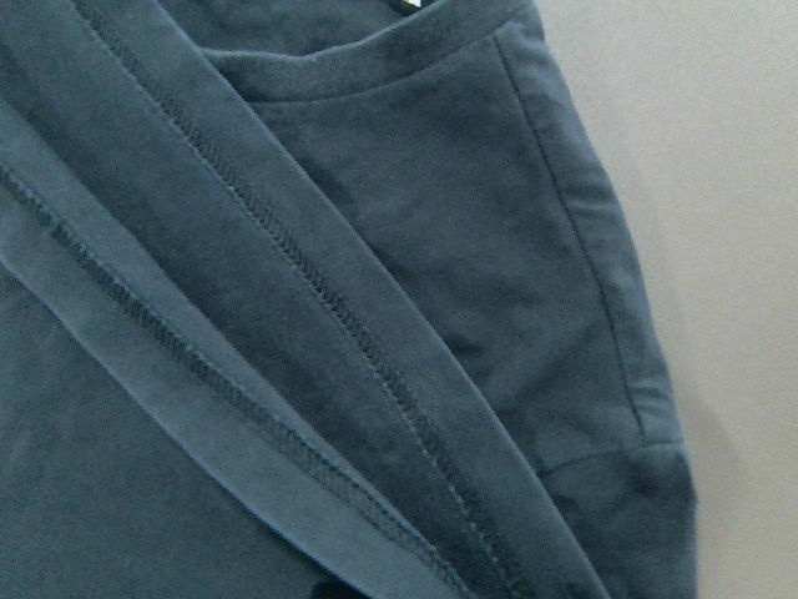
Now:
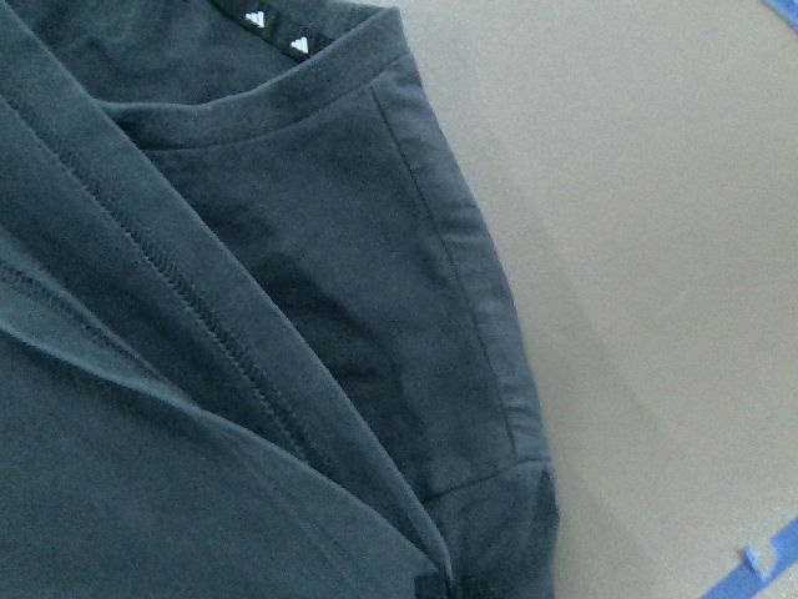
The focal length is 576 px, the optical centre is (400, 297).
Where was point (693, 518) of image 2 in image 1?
out of view
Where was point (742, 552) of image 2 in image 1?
out of view
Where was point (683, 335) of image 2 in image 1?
out of view
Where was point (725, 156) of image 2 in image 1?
out of view
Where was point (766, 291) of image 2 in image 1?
out of view
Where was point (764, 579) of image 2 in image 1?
out of view
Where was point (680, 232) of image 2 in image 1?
out of view
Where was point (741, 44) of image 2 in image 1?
out of view
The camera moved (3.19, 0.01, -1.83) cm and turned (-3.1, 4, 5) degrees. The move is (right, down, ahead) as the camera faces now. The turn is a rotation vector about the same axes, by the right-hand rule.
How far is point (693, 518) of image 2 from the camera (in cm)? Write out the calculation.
Same point in image 1: out of view, so can't triangulate
Depth ≈ 18.0 cm
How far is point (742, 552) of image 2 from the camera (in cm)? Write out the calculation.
Same point in image 1: out of view, so can't triangulate
Depth ≈ 17.9 cm
